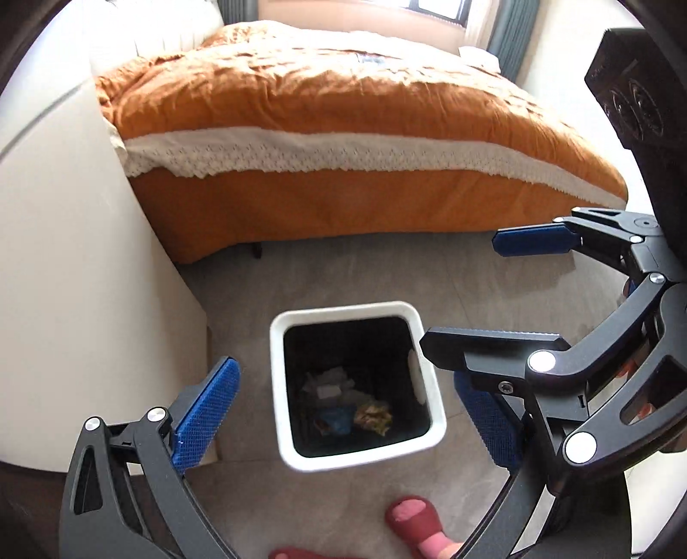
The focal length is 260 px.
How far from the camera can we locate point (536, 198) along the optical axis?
62.3cm

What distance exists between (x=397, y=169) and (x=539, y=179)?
17.74 inches

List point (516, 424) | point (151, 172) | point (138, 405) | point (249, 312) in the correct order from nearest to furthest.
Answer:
1. point (516, 424)
2. point (138, 405)
3. point (151, 172)
4. point (249, 312)

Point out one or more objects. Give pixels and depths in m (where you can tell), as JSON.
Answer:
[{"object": "bin", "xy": [358, 456], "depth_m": 0.261}, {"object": "cabinet", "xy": [86, 257]}, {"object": "floor", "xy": [493, 280], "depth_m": 0.801}, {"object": "bed", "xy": [343, 128], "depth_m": 0.399}]

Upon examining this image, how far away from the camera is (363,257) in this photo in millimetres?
786

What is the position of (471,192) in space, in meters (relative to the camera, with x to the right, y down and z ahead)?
(0.325, -0.242, 0.584)

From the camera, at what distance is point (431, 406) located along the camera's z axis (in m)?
0.301

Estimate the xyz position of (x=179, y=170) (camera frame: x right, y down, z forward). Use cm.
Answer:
(-27.7, -19.7, 35.2)

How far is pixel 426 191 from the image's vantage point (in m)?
0.568

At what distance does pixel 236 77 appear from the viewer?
31.1 cm

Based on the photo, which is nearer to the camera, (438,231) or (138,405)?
(138,405)

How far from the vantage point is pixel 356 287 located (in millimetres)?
731

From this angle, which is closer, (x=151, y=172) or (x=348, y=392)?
(x=151, y=172)

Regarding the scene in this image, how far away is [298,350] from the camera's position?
17.10 inches

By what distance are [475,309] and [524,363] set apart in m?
0.757

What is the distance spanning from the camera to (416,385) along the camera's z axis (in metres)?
0.347

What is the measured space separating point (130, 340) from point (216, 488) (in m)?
0.428

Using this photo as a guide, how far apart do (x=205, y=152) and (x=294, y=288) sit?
1.417 ft
